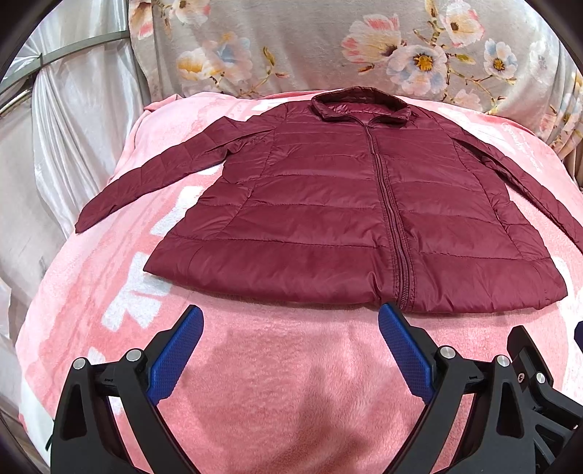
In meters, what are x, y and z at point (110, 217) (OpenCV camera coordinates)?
(-0.353, -0.051, 0.333)

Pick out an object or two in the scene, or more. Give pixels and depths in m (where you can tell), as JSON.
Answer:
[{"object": "pink blanket", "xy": [292, 383], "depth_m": 0.153}, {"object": "maroon quilted jacket", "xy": [328, 219], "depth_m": 0.229}, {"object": "floral cloth", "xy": [328, 47]}]

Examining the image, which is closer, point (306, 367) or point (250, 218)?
point (306, 367)

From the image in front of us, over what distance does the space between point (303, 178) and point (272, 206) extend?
64 millimetres

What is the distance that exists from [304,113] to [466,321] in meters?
0.50

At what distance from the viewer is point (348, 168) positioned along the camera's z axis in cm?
29.4

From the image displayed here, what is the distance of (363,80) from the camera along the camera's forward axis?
0.53 m

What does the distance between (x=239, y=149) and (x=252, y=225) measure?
224 mm

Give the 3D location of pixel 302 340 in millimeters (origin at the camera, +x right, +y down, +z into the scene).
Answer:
(9, 81, 178)

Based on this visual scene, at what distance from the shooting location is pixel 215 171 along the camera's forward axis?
362 millimetres

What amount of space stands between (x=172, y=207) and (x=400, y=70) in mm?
705

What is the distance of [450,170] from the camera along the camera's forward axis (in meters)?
0.28

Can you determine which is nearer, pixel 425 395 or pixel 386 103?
pixel 425 395

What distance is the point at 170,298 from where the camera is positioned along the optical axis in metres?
0.21

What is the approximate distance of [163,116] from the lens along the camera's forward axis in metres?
0.50

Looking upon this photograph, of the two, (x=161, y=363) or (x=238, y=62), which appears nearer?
(x=161, y=363)

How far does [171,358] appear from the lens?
0.07 metres

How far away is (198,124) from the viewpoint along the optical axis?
47.7 cm
